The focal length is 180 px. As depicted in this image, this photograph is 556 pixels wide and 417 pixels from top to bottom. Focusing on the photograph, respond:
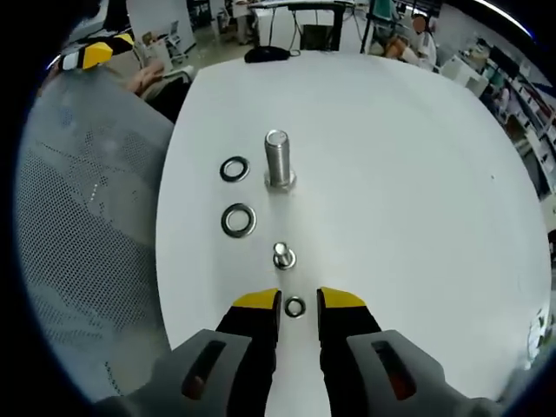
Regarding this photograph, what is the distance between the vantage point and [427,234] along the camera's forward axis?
17.0 centimetres

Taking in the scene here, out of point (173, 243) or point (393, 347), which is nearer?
point (393, 347)

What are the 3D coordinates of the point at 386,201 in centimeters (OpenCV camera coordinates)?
(10.6, -0.9, 18.6)

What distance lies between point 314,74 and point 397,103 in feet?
0.581

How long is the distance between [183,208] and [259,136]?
0.130 m

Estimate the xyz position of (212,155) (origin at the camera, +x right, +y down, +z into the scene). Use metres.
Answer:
(-0.101, -0.069, 0.213)

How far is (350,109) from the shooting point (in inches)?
9.83

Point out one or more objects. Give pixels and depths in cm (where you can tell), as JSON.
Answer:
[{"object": "white desk", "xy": [417, 175], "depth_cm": 20.2}, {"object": "small washer", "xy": [294, 306], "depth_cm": 14.6}, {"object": "small stud", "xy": [283, 256]}, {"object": "large threaded stud", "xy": [277, 158], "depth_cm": 14.4}]

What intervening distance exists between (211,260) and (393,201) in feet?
0.663

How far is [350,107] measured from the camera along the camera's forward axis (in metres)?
0.252

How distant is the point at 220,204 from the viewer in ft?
0.607

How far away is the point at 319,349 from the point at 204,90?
44.9 centimetres

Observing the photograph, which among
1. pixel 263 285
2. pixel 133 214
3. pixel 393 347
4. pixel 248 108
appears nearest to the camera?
pixel 393 347

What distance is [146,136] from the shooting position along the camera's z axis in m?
0.205

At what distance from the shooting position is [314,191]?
0.624 ft

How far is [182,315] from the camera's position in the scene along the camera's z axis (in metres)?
0.138

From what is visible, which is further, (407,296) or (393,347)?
(407,296)

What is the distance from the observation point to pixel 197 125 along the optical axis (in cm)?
24.0
